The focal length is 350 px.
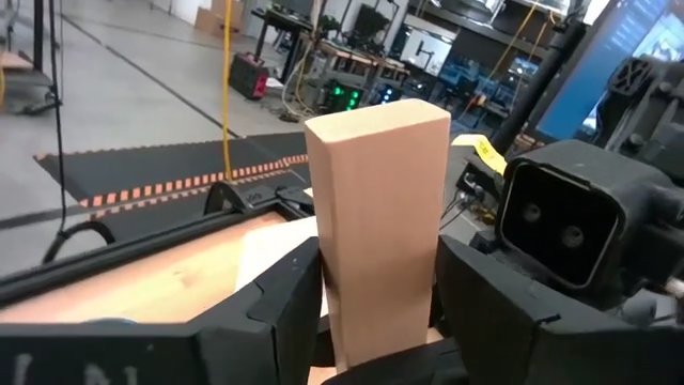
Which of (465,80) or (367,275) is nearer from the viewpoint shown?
(367,275)

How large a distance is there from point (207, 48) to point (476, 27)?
3.804m

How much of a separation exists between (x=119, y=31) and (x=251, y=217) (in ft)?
15.663

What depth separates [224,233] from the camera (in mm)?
489

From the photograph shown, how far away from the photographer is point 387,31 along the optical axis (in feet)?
15.910

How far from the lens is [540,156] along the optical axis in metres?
0.137

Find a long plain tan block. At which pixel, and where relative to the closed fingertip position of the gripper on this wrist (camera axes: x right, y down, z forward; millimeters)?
(376, 226), offset (-2, -11, -22)

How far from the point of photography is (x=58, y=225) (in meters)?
1.425

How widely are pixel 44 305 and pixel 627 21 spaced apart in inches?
40.27

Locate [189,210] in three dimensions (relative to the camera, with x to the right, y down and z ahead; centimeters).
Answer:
(-80.9, 7.4, 179.9)

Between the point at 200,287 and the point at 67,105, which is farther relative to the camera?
the point at 67,105

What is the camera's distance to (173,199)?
182.4 cm

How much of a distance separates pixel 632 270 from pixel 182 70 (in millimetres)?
4258

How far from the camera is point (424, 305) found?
0.358 ft

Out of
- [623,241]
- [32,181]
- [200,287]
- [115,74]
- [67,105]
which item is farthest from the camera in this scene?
[115,74]

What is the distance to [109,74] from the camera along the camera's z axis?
2.919 m

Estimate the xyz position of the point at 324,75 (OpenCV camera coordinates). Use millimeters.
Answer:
(-251, -1471, 4226)

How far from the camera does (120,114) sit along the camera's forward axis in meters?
2.389
